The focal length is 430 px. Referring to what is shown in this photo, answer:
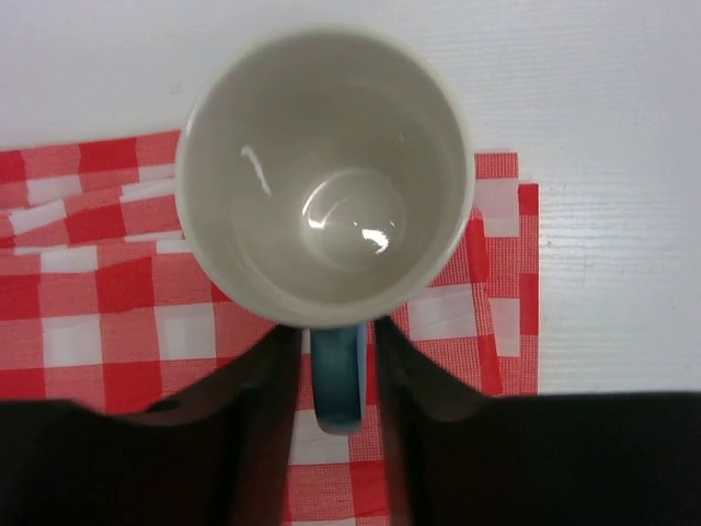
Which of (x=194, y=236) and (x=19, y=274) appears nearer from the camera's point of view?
(x=194, y=236)

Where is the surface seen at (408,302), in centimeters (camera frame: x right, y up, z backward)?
(2.6, -1.8, -20.7)

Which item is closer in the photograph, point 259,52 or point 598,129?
point 259,52

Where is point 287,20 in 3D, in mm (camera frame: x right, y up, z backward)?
(-34, 129, -225)

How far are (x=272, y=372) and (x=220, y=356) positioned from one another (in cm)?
13.7

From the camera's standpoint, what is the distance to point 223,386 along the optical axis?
0.084m

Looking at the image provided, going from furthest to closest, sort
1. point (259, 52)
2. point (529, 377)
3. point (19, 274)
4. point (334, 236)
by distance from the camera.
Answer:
point (19, 274) > point (529, 377) > point (334, 236) > point (259, 52)

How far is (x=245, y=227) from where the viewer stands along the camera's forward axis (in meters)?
0.138

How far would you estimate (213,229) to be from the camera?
0.404 ft

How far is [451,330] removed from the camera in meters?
0.204

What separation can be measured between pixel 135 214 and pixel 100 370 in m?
0.084

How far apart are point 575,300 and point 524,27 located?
138mm

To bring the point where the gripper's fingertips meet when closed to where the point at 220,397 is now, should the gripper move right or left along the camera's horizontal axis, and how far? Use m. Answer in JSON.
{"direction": "left", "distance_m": 0.019}

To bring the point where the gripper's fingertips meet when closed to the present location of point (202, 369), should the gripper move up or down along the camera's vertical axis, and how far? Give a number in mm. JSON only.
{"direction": "down", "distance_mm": 33}

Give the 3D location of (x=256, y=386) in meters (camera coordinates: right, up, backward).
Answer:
(-0.019, -0.023, -0.083)

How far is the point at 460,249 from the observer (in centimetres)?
20.5

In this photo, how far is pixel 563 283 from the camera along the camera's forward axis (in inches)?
8.33

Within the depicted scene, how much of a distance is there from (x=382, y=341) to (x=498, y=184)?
0.433ft

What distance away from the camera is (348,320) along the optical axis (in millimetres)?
117

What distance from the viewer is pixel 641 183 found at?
210mm

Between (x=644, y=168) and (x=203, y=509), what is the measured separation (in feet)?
0.778

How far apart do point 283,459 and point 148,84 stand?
214mm

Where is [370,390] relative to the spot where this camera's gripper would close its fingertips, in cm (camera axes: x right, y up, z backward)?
(1.4, -4.0, -5.9)

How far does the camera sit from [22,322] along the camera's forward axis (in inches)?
8.98

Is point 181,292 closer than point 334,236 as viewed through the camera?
No

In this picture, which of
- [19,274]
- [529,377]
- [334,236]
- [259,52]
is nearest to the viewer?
[259,52]

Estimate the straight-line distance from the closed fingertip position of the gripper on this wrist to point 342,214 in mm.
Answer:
50
